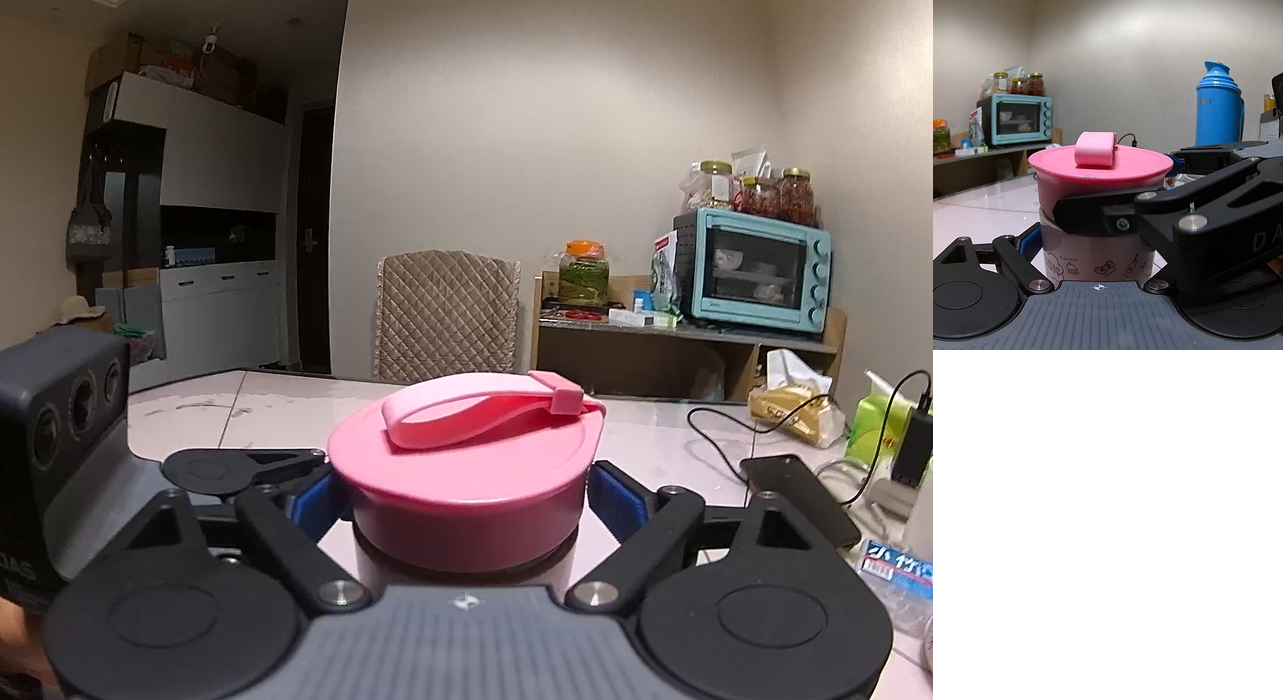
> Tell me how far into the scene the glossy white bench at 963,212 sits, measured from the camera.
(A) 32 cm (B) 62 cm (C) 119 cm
A
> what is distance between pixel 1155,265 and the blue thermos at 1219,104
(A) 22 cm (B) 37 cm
B
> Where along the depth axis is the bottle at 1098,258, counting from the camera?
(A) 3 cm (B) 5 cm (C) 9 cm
C
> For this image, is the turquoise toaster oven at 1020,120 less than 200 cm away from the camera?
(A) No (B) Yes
B
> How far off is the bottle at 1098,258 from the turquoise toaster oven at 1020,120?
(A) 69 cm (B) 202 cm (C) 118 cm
C
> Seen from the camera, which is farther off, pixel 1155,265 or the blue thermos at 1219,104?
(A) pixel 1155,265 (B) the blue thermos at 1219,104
B
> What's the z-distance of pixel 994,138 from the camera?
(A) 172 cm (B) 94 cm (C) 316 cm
B
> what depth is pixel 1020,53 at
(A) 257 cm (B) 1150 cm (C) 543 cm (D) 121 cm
D
